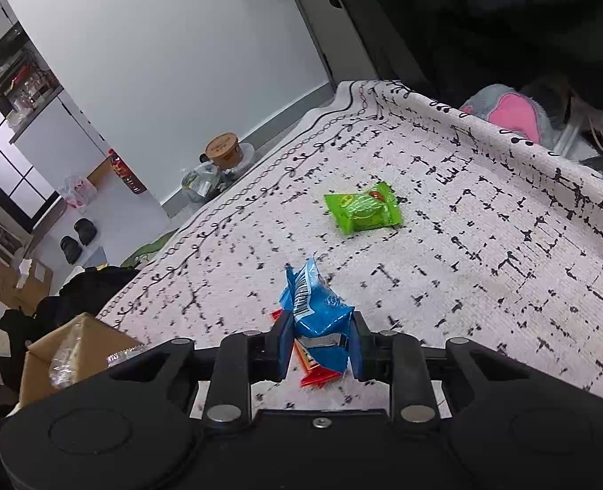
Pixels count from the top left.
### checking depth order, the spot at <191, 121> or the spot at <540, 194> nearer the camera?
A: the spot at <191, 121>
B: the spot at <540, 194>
B

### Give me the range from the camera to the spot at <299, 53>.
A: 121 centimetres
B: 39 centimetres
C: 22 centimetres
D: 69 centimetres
A

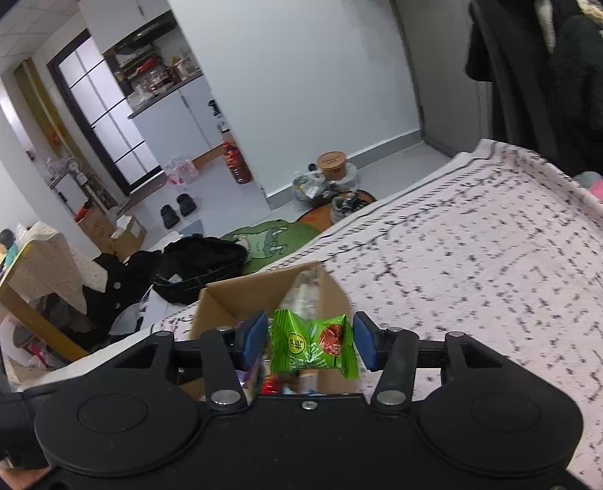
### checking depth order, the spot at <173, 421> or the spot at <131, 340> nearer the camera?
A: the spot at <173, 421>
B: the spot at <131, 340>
A

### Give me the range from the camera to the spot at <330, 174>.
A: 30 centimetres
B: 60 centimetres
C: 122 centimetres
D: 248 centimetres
C

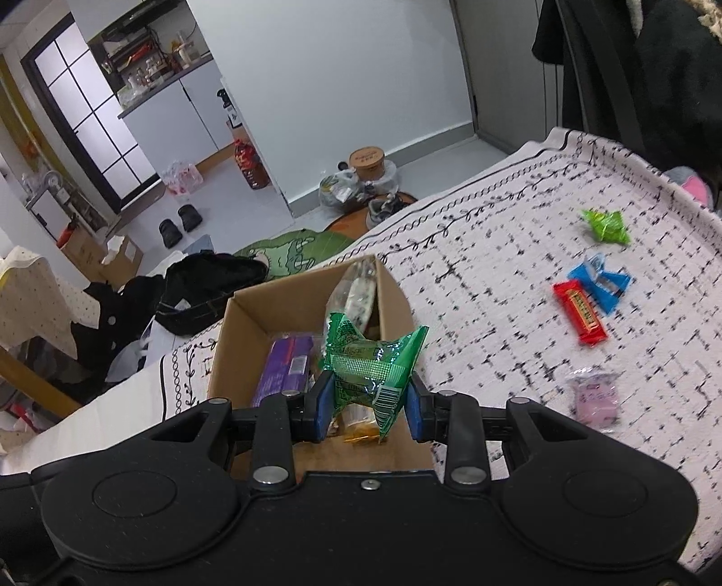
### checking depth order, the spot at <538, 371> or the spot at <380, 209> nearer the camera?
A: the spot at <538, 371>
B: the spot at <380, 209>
A

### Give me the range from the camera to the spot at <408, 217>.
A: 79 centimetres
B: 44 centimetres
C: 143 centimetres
B

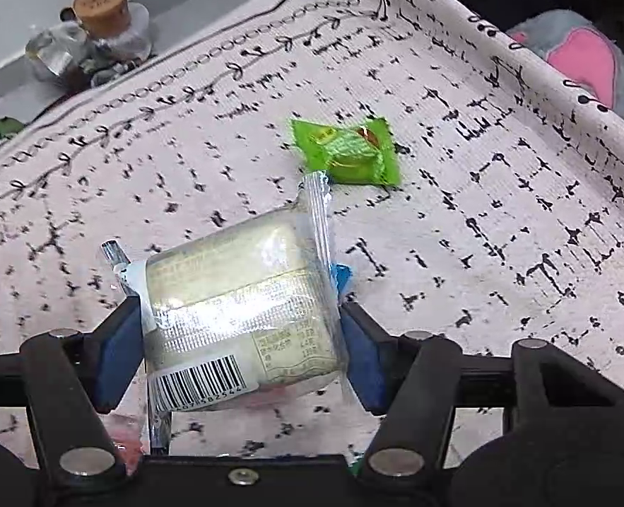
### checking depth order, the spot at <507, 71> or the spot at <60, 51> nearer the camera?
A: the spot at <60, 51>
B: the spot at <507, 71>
B

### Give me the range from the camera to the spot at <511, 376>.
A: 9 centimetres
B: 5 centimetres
A

